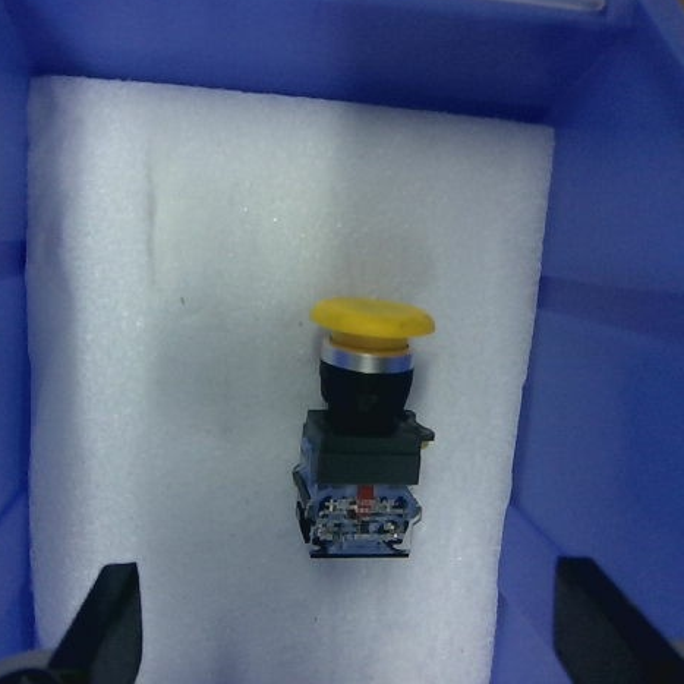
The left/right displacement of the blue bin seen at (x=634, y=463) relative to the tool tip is 7.9 centimetres right.
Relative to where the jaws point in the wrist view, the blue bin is 2.1 centimetres up.
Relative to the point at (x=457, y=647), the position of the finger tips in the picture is higher.
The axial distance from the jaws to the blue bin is 2.2 centimetres.
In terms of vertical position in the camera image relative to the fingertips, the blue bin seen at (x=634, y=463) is further up.
